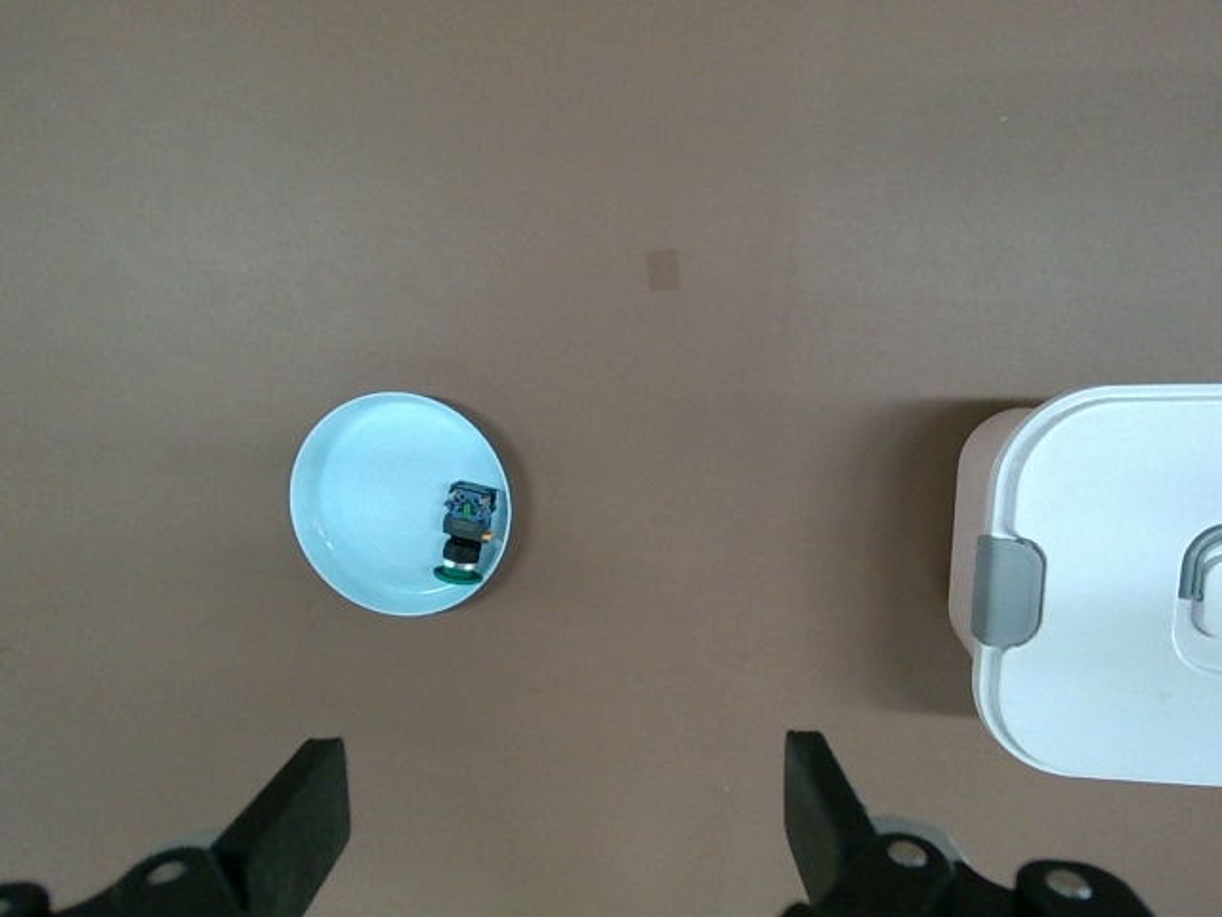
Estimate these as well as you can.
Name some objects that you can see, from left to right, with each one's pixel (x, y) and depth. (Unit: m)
- light blue plate: [371, 482]; 0.603 m
- small toy figure: [470, 507]; 0.578 m
- white plastic container: [1085, 598]; 0.417 m

